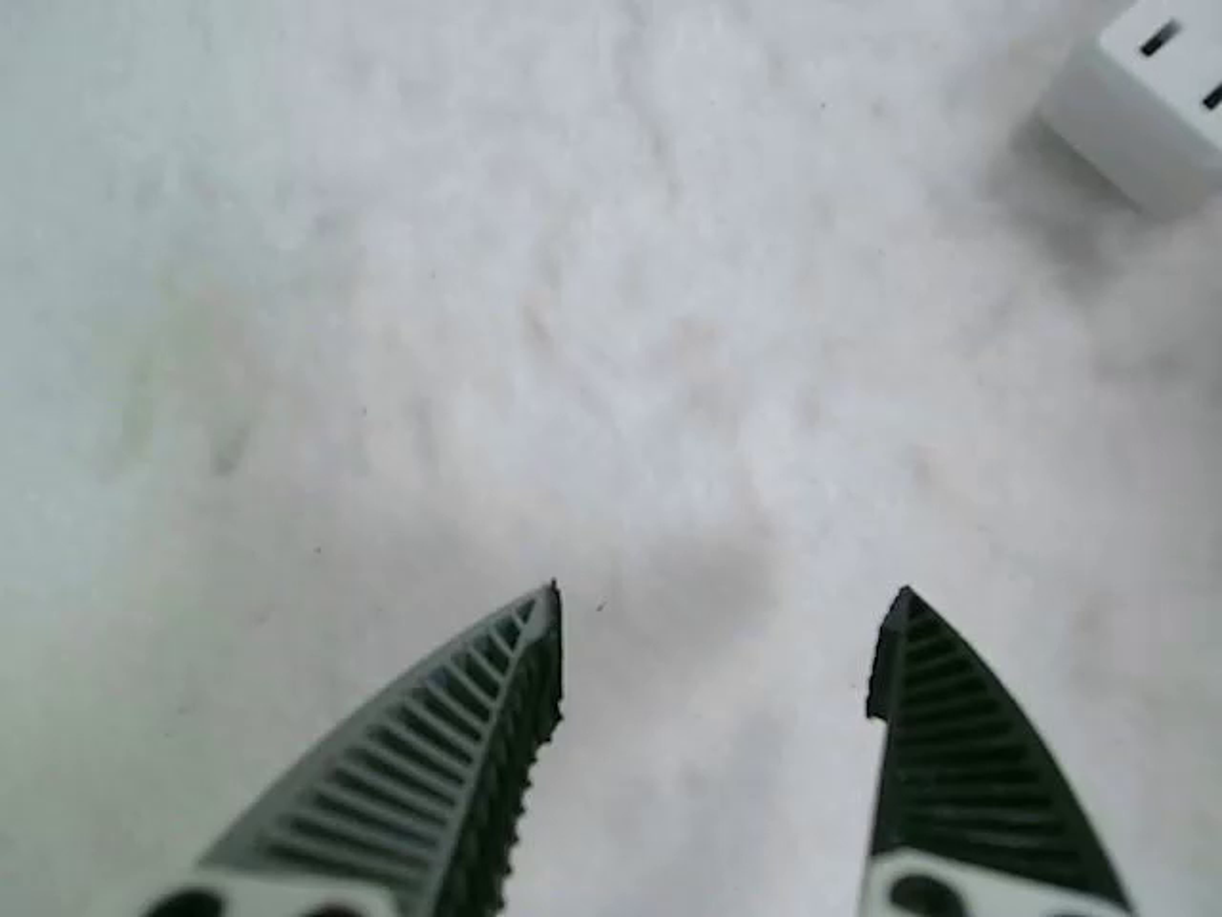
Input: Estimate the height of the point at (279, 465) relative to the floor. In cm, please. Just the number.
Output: 0.0
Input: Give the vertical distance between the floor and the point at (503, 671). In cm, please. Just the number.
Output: 5.3
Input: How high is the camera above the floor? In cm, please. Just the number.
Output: 15.9
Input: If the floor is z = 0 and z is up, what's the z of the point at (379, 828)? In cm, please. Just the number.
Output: 7.9
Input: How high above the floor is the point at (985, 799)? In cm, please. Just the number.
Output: 6.0
